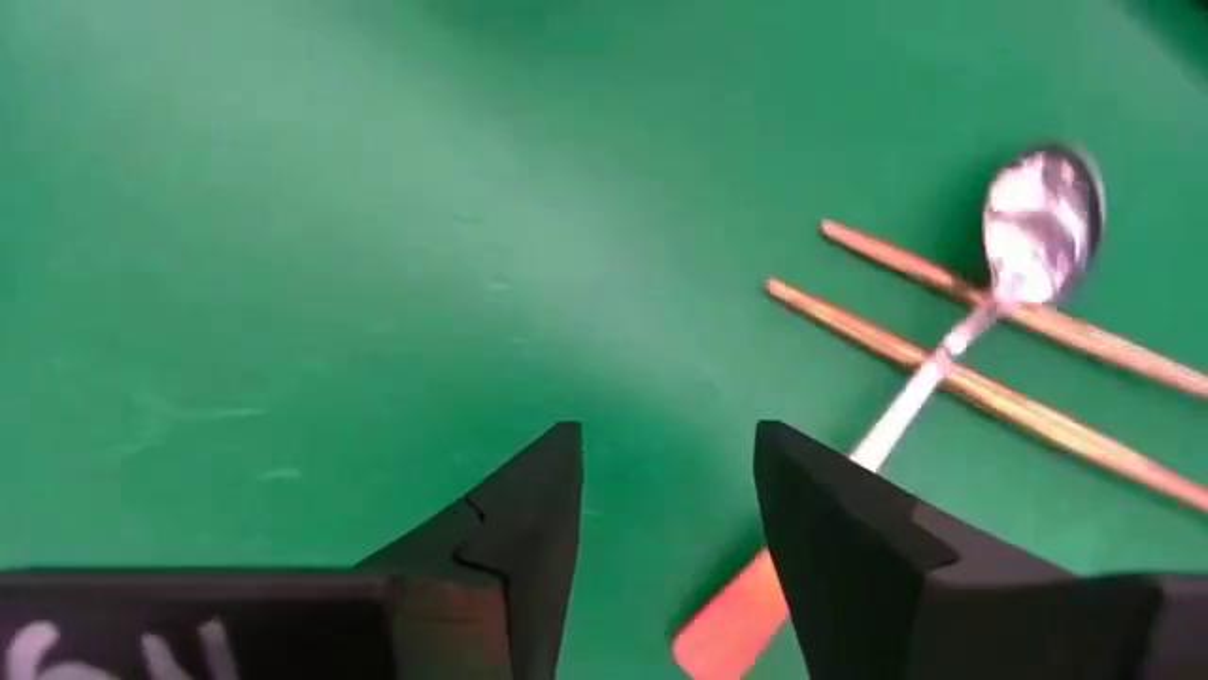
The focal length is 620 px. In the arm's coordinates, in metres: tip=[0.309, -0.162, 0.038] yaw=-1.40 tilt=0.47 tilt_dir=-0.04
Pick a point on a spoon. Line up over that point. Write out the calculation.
Spoon: at (1042, 214)
Where the gripper would land: (640, 434)
Error right in the picture: about 0.099 m
Error up in the picture: about 0.055 m
Picture right, in the arm's axes = (cos(yaw), sin(yaw)) = (cos(-1.40), sin(-1.40)) = (0.170, -0.985)
Picture up, in the arm's axes = (-sin(yaw), cos(yaw)) = (0.985, 0.170)
Move = error right * picture right + error up * picture up = 0.099 * (0.170, -0.985) + 0.055 * (0.985, 0.170) = (0.071, -0.088) m
Goal = tip + move = (0.309, -0.162) + (0.071, -0.088) = (0.380, -0.250) m
Distance to move = sqrt(0.071^2 + (-0.088)^2) = 0.113 m
Lined up before the move (within 0.02 m)? 0.113 >= 0.02, so no
